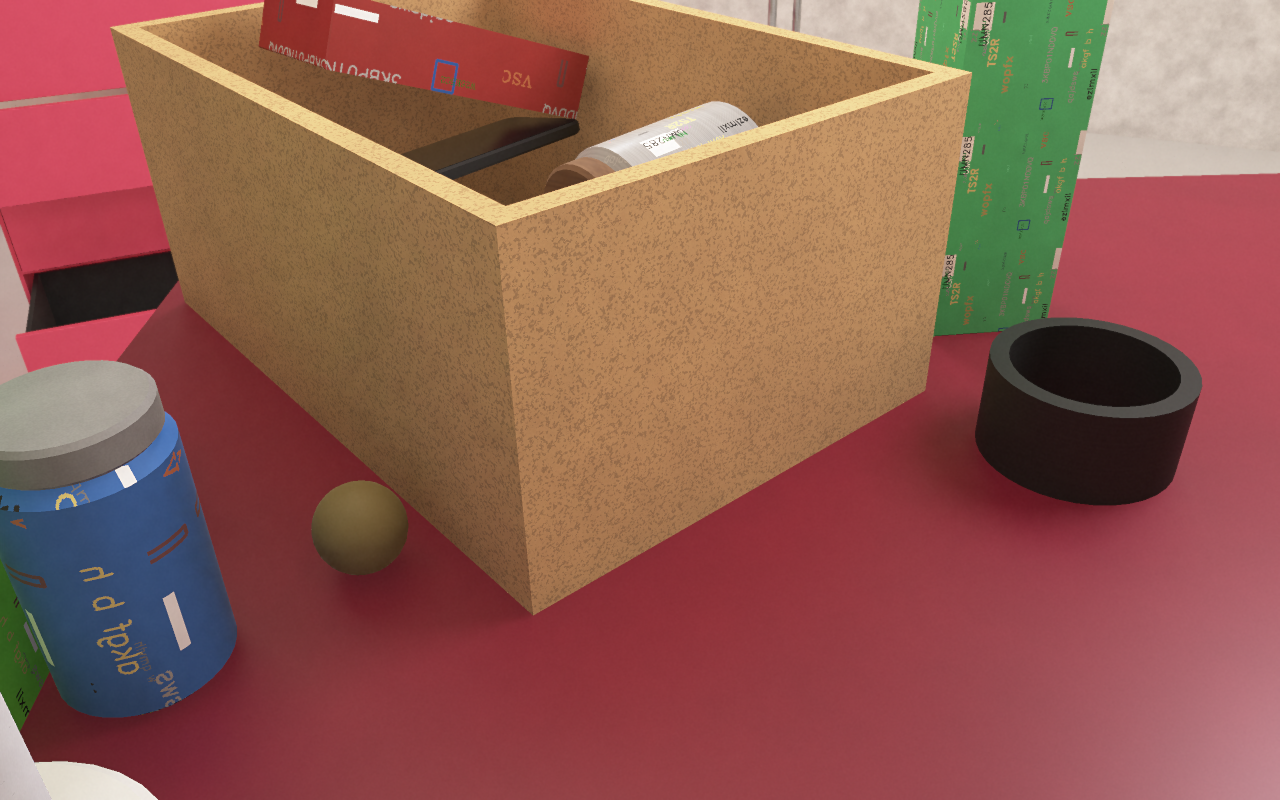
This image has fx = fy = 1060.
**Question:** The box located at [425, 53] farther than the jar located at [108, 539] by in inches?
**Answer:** Just about 9.3 inches.

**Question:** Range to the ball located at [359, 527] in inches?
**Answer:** Estimated at 17.0 inches.

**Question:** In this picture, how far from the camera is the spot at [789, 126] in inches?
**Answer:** I'd say 16.7 inches.

